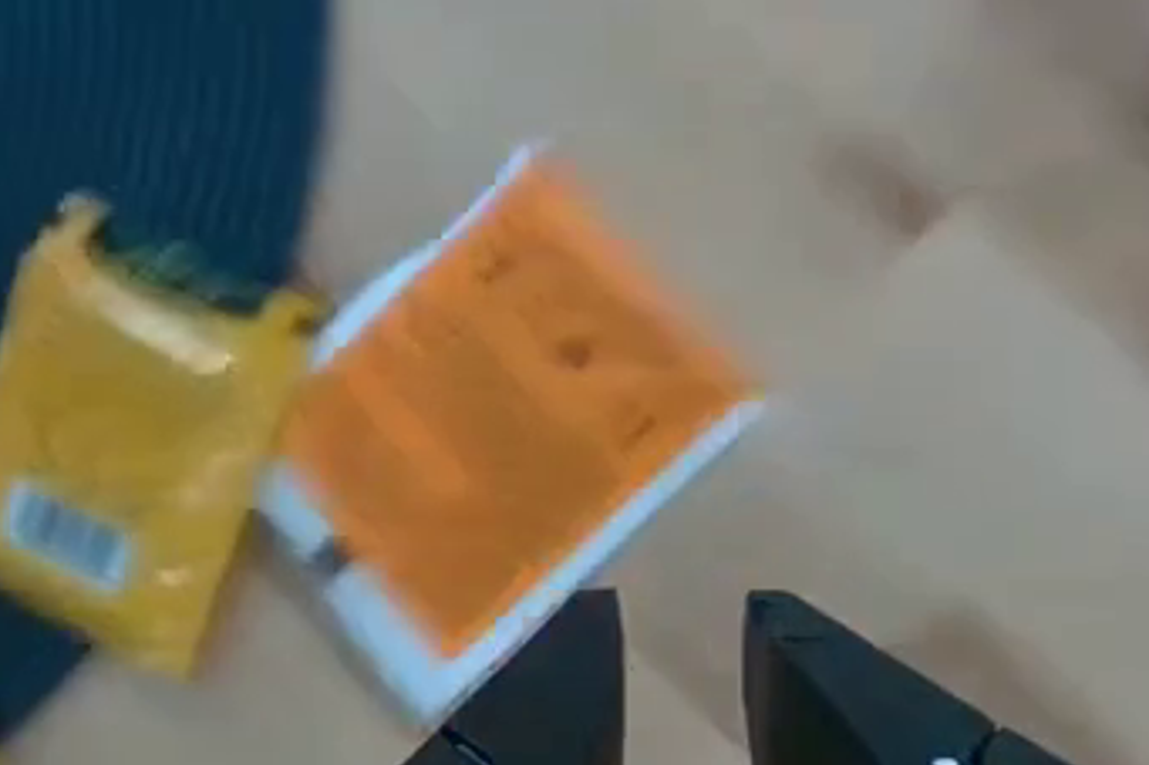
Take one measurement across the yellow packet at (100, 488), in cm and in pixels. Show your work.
Actual size ≈ 7.5 cm
Opposite edges: (54, 618), (186, 250)
Size in pixels = sqrt((186 - 54)^2 + (618 - 250)^2) = 391 px
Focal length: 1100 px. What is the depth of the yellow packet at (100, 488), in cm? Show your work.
Distance = focal length * actual size / size in pixels = 1100 * 7.5 / 391 = 21.1 cm
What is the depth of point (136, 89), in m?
0.213
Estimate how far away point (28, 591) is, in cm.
21.2
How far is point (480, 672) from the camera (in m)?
0.193
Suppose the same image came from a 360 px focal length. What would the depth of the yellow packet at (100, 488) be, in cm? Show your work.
Distance = focal length * actual size / size in pixels = 360 * 7.5 / 391 = 6.9 cm
